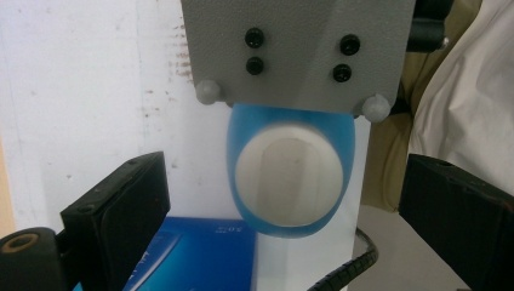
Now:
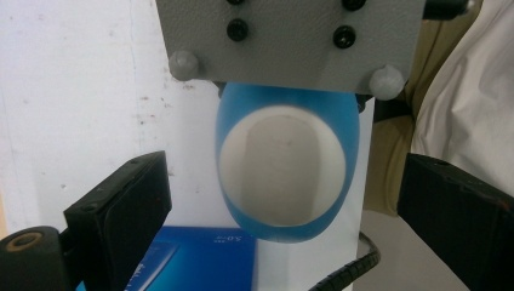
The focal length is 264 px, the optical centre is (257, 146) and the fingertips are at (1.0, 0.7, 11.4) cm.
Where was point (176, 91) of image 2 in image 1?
[180, 85]
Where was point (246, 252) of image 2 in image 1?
[247, 244]
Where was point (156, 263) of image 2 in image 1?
[160, 252]
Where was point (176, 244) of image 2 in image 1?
[179, 234]
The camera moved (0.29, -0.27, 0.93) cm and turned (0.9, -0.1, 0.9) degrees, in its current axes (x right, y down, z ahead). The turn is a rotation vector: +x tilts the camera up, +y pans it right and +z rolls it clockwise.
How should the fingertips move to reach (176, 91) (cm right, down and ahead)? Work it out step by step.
Same point in image 1: (180, 85)
Lens distortion: small
Without the rotation = (180, 85) rotated by (-0.9, 0.1, -0.9) degrees = (180, 91)
Shift in x = 180 - 176 = 4 px, too small to triangulate
Estimated depth ≈ 33.2 cm
Right of the camera = (x - centre x) * depth / focal length = (176 - 257) * 33.2 / 264 = -10.2 cm
Down from the camera = (y - centre y) * depth / focal length = (91 - 146) * 33.2 / 264 = -6.9 cm
From the fingertips = (right, down, depth) - fingertips = (-10.2, -6.9, 33.2) - (1.0, 0.7, 11.4) = (-11.2, -7.6, 21.8) cm
Is that point where the fingertips would close? no
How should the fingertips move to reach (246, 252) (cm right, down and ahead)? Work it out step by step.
Same point in image 1: (247, 244)
Lens distortion: small
Without the rotation = (247, 244) rotated by (-0.9, 0.1, -0.9) degrees = (249, 249)
Shift in x = 249 - 246 = 3 px, too small to triangulate
Estimated depth ≈ 30.9 cm
Right of the camera ≈ -1.3 cm
Down from the camera ≈ 12.6 cm
From the fingertips = (right, down, depth) - fingertips = (-1.3, 12.6, 30.9) - (1.0, 0.7, 11.4) = (-2.3, 11.9, 19.5) cm
Is that point where the fingertips would close? no
